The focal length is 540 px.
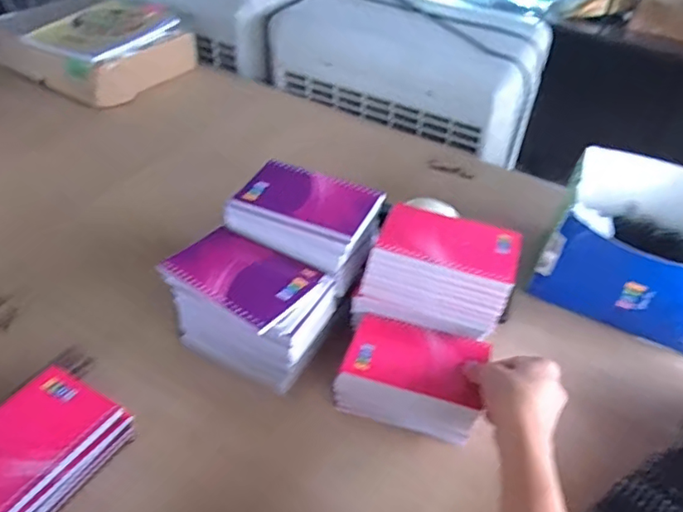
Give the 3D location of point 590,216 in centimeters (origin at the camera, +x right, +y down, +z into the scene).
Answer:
(32.9, -5.2, 68.8)

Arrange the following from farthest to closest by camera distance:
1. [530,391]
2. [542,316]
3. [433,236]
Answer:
[542,316], [433,236], [530,391]

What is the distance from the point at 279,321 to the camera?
1.601 ft

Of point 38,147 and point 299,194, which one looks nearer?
point 299,194

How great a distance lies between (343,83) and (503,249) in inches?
27.31

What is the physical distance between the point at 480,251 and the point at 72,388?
0.387 metres

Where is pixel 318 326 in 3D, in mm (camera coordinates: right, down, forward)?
(-21, 71, 547)

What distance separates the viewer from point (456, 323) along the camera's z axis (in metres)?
0.507

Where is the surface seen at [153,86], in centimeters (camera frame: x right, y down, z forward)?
(-35.3, -32.1, 107.5)

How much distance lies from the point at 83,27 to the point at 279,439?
96.4 centimetres

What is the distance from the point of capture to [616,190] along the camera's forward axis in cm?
71.4

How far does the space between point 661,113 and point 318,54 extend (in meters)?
1.876

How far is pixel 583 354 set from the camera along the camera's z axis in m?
0.645

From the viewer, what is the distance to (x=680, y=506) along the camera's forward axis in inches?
16.36

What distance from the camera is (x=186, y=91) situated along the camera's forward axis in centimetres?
107.8

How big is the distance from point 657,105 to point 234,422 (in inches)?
95.79

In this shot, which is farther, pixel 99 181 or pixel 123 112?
pixel 123 112

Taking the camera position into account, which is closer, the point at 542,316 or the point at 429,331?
the point at 429,331

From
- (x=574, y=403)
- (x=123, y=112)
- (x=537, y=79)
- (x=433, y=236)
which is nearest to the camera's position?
(x=433, y=236)

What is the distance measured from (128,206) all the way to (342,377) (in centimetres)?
53.7

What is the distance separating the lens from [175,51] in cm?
113.6

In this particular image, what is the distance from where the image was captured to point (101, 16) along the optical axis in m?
1.141

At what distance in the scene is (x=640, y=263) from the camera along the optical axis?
1.846 ft
